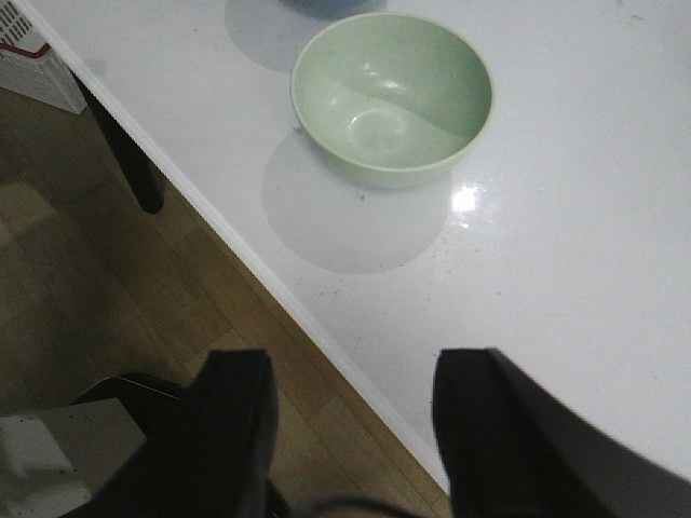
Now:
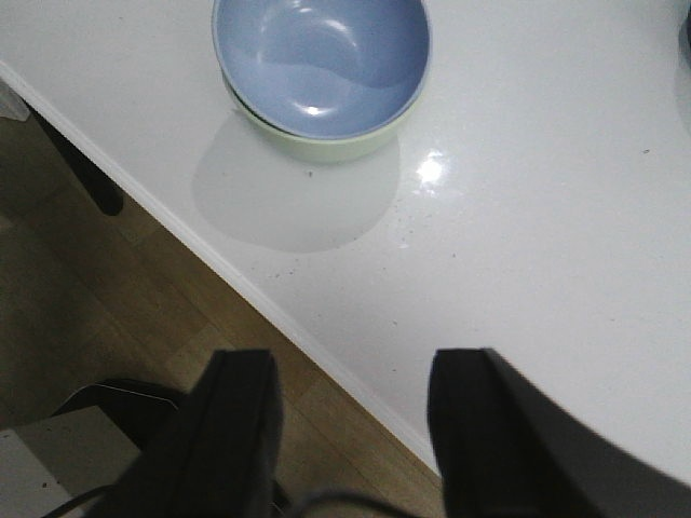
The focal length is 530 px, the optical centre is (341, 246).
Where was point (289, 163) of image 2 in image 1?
[343, 185]
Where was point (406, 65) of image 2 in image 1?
[469, 101]
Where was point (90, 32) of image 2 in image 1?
[166, 42]
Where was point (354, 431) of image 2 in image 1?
[365, 455]
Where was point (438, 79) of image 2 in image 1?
[497, 117]
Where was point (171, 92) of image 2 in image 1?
[236, 105]
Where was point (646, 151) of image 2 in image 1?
out of view
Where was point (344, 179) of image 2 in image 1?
[396, 206]
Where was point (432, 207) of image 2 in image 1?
[480, 243]
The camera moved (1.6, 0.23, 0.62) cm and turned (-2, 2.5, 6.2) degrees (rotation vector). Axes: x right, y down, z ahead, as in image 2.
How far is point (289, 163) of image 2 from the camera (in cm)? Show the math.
Same point in image 1: (343, 185)
Lens distortion: small
With the camera's turn undone = (343, 185) rotated by (2, -2.5, -6.2) degrees = (312, 168)
Disparity in x = 312 - 289 = 23 px
Pixels from centre = 312 - 341 = -29 px
Depth = (focal length * move right - pixels from centre * move ahead) / disparity = (530 * 1.6 - (-29) * 0.62) / 23 = (848 - (-17.98)) / 23 = 865.98 / 23 = 37.7 cm
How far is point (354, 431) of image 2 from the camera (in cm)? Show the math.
Same point in image 1: (365, 455)
Lens distortion: small
With the camera's turn undone = (365, 455) rotated by (2, -2.5, -6.2) degrees = (363, 431)
Disparity in x = 363 - 354 = 9 px, too small to triangulate
Estimated depth ~ 104.8 cm
